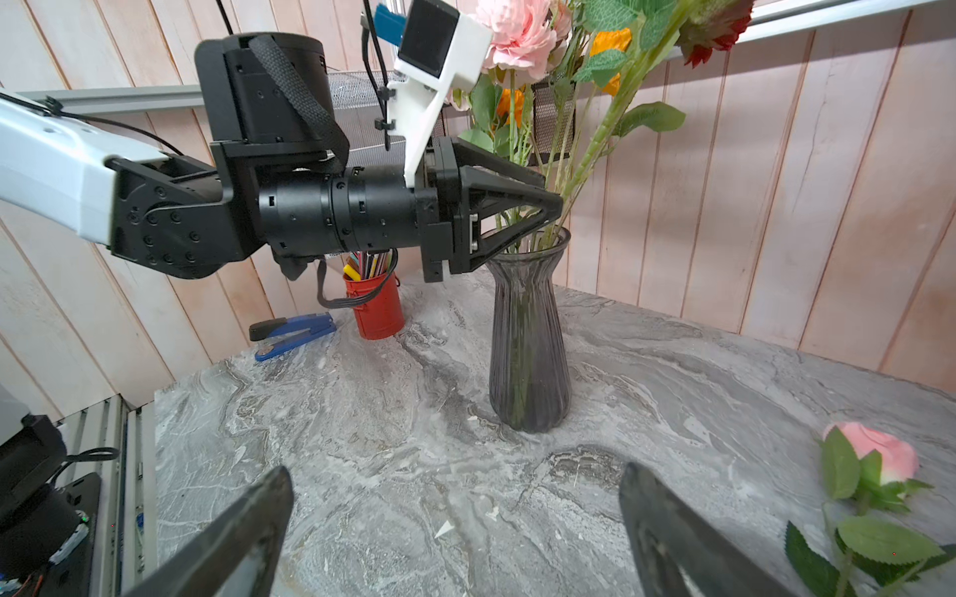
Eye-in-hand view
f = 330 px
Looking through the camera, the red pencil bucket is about 63 cm away.
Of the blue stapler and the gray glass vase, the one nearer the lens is the gray glass vase.
